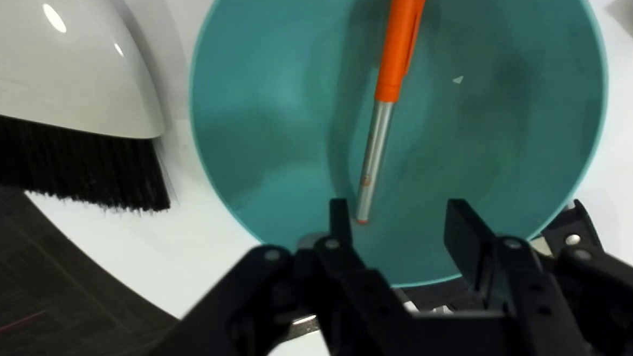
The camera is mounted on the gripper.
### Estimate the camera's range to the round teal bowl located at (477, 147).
Maybe 22.8 cm.

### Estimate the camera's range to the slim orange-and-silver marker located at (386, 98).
Maybe 19.8 cm.

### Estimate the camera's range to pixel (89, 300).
Maybe 124.2 cm.

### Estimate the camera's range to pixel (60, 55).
Maybe 21.0 cm.

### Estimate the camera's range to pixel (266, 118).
Maybe 21.5 cm.

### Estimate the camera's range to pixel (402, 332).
Maybe 7.9 cm.

